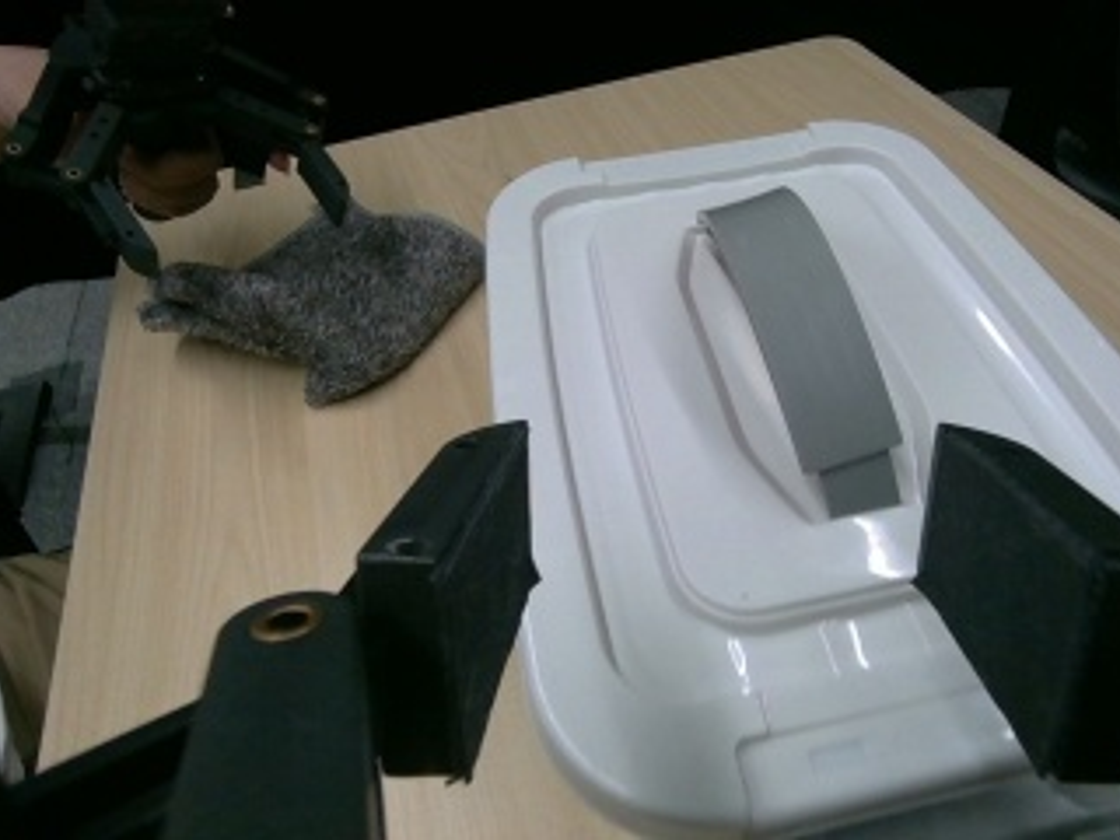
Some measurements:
Query: Of the grey arched handle and the cloth located at <341, 302>, which sits deeper in the scene?
Result: the cloth
Query: Tell me if the grey arched handle is wider than 4.4 centimetres. (yes/no)
Result: no
